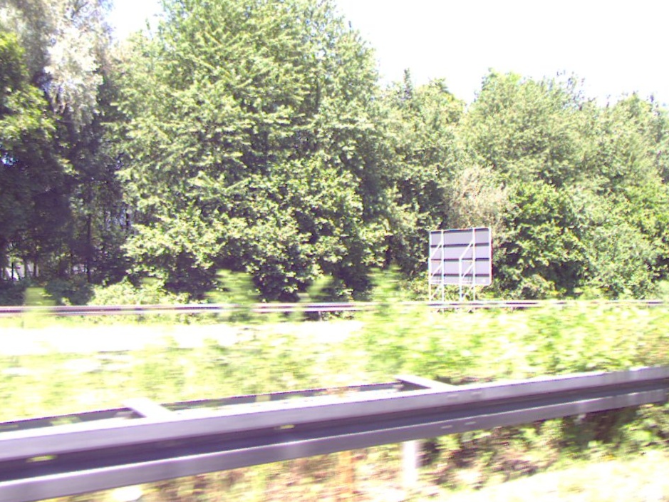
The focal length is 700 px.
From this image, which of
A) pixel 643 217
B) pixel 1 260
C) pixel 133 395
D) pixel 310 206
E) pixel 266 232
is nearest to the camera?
pixel 133 395

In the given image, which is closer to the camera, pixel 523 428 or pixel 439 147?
pixel 523 428

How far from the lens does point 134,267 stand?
31312mm

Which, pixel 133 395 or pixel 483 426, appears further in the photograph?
pixel 483 426

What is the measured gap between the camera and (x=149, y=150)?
113 ft

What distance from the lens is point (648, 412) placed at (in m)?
6.38

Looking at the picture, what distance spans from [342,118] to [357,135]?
1.18 meters

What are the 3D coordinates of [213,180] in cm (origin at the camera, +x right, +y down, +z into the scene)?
(-565, -314, 3210)

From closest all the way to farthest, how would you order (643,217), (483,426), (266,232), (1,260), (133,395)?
(133,395), (483,426), (1,260), (266,232), (643,217)

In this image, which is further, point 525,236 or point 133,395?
point 525,236

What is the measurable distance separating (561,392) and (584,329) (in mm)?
672

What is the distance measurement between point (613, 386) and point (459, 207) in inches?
1560

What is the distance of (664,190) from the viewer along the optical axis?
5676cm

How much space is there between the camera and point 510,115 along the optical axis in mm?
49759

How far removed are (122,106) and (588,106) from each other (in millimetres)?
35697

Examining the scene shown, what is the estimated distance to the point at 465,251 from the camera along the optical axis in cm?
3716

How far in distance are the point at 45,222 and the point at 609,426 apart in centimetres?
3032

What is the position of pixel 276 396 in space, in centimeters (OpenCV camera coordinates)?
(-35, 84, 419)

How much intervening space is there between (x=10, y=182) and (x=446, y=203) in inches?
1210

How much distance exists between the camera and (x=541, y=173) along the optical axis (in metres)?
51.2

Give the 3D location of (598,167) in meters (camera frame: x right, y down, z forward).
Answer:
(19.13, -5.91, 56.55)

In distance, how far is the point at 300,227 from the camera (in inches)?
1323

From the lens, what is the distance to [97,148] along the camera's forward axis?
3247cm
